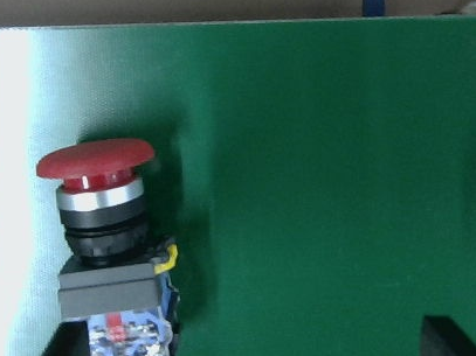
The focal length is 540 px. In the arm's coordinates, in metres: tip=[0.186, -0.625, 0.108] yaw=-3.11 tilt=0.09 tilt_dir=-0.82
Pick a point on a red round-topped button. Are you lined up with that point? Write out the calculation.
Red round-topped button: pixel (94, 165)
Going straight down, the gripper lands at: (250, 285)
Offset right in the image ≈ -0.049 m
Offset up in the image ≈ 0.049 m
Image right, in the arm's axes = (cos(yaw), sin(yaw)) = (cos(-3.11), sin(-3.11)) = (-1.000, -0.032)
Image up, in the arm's axes = (-sin(yaw), cos(yaw)) = (0.032, -1.000)
Move = offset right × image right + offset up × image up = -0.049 × (-1.000, -0.032) + 0.049 × (0.032, -1.000) = (0.051, -0.047) m
Target = tip + move = (0.186, -0.625) + (0.051, -0.047) = (0.237, -0.672) m
Distance to move = √(0.051² + (-0.047)²) = 0.069 m
Lined up (within 0.02 m)? 0.069 ≥ 0.02, so no
